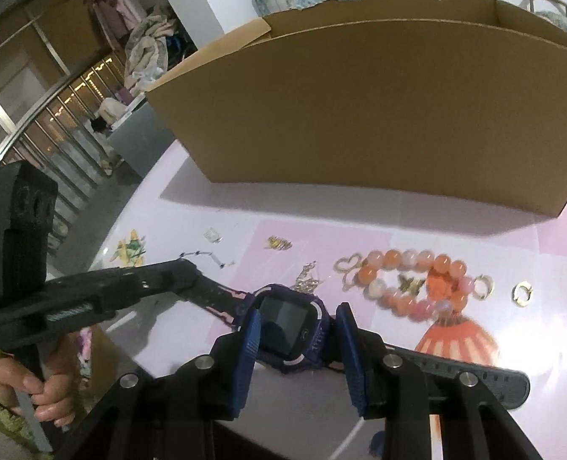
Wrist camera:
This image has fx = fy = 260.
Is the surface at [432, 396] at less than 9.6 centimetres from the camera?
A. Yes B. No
A. Yes
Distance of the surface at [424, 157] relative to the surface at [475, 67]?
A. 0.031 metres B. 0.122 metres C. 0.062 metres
C. 0.062 metres
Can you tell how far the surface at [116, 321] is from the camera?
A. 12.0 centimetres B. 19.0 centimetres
B. 19.0 centimetres
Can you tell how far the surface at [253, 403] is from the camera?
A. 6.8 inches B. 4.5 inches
B. 4.5 inches
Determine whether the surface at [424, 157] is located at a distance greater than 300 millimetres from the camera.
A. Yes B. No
B. No
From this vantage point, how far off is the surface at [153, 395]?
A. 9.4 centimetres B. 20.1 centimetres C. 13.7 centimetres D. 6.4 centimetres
D. 6.4 centimetres
